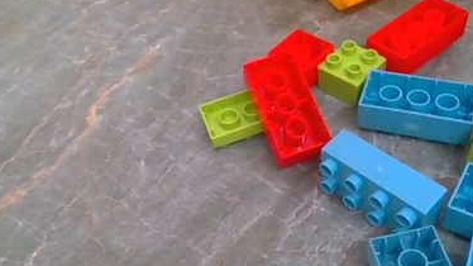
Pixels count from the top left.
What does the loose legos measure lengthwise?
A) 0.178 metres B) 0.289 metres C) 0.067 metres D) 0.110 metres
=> C
